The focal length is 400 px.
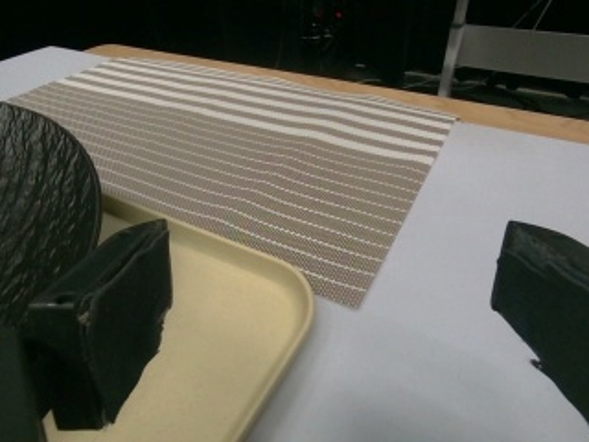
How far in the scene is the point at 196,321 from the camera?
0.652ft

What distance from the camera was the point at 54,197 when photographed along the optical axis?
197 millimetres

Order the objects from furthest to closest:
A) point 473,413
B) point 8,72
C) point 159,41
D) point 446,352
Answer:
1. point 159,41
2. point 8,72
3. point 446,352
4. point 473,413

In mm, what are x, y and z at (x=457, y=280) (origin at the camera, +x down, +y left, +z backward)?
(32, -88, -217)

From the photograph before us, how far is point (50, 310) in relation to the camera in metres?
0.062

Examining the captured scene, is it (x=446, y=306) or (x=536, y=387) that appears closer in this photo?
(x=536, y=387)

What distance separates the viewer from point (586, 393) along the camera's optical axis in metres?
0.062

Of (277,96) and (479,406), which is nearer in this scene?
(479,406)

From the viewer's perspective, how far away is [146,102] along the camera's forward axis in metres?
0.419

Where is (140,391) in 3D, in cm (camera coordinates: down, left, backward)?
(7.4, 6.6, -17.2)

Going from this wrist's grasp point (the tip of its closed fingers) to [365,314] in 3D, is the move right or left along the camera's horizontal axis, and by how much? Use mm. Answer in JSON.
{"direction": "right", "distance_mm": 28}

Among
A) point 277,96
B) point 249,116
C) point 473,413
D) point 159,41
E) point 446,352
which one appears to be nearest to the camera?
point 473,413

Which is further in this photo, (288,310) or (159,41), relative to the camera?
(159,41)

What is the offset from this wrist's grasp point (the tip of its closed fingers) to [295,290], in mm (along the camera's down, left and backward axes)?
(29, 8, -93)

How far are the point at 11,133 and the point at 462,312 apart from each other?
0.855 ft

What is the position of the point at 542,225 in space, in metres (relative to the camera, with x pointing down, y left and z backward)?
(0.003, -0.155, -0.250)

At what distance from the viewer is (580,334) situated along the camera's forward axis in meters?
0.062

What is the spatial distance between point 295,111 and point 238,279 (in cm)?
21.9

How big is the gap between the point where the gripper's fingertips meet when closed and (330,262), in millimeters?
119

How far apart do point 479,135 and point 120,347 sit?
1.120ft

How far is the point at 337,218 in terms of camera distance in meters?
0.261

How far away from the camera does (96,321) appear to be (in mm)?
66

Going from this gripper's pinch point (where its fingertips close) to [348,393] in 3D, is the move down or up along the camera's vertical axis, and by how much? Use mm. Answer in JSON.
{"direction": "down", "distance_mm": 67}

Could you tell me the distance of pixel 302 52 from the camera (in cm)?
166.2

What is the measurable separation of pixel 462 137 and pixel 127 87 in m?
0.363

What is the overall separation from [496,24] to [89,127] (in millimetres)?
1673

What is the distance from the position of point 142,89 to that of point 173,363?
360 millimetres
